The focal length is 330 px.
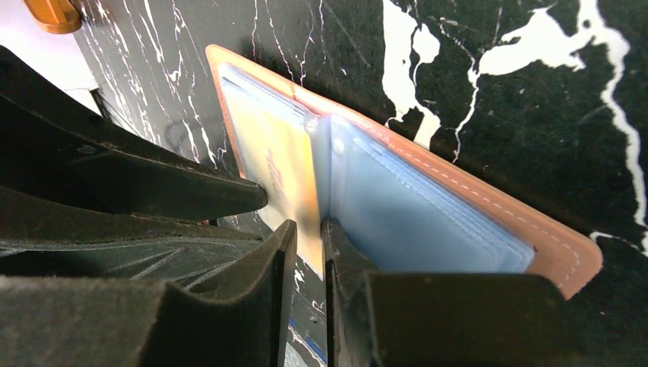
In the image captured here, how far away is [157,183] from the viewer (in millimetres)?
154

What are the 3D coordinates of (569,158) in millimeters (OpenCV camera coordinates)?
(51, -6, 68)

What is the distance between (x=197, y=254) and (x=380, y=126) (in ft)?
0.304

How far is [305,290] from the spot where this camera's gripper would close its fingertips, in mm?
97

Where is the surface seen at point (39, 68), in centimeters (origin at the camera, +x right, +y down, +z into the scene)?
(-44.3, -18.4, 50.9)

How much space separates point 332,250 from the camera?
10.2 centimetres

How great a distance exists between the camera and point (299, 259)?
0.689 ft

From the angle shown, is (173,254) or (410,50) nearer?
(410,50)

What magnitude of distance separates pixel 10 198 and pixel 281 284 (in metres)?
0.090

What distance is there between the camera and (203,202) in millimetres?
167

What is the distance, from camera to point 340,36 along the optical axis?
0.327 feet

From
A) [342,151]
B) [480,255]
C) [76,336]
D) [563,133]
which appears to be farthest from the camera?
[342,151]

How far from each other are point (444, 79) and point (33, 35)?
64.5 centimetres

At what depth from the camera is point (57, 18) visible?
1.165 feet

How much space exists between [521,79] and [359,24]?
46 mm

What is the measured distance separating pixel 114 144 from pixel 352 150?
102 millimetres

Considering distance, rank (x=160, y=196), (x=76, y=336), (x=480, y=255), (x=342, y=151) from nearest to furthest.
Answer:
1. (x=76, y=336)
2. (x=480, y=255)
3. (x=342, y=151)
4. (x=160, y=196)

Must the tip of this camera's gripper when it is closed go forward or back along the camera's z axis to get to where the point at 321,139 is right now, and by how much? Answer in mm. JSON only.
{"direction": "back", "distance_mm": 28}

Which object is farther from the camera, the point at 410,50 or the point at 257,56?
the point at 257,56

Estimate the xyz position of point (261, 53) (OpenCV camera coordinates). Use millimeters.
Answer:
(-26, -54, 135)

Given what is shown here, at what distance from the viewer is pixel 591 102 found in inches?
2.40

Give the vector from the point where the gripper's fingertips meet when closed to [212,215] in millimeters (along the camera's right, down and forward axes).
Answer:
(-51, -3, 25)

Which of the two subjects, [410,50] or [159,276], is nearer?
[410,50]

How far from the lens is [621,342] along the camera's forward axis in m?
0.078

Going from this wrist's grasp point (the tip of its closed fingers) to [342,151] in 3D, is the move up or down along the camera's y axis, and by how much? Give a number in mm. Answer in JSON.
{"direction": "up", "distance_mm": 30}

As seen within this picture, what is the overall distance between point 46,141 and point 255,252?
0.330ft

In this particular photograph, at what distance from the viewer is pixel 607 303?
7.6 cm
